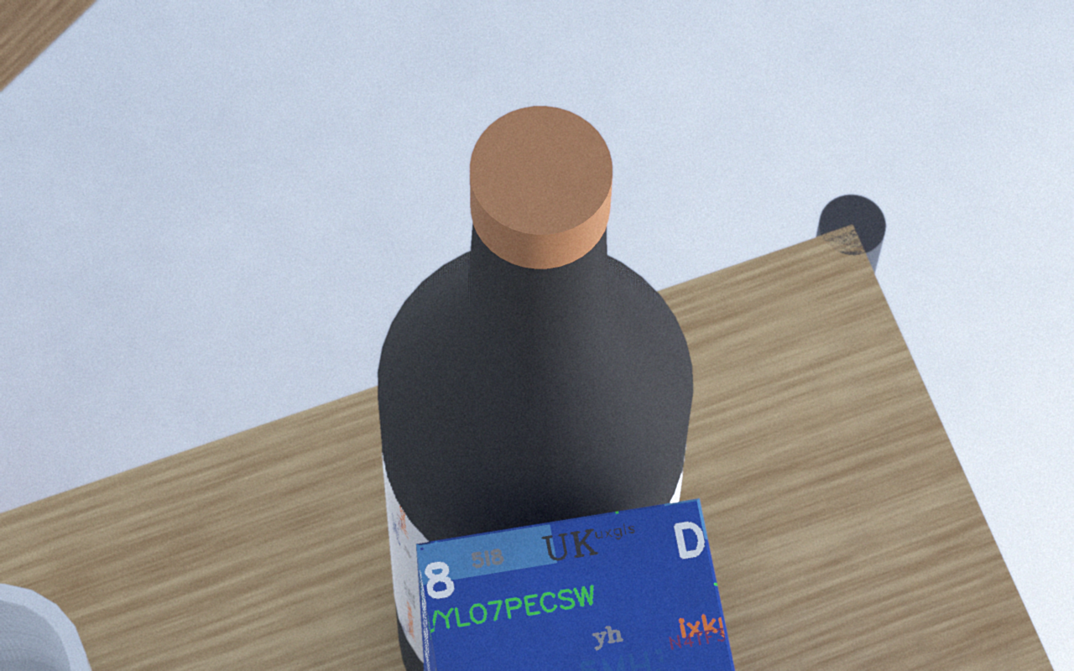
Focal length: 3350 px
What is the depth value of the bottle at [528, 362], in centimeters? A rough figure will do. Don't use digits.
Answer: Seventy-five centimetres.
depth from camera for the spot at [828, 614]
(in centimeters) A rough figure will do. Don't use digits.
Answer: Ninety-eight centimetres.
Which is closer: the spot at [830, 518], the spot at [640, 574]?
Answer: The spot at [640, 574].
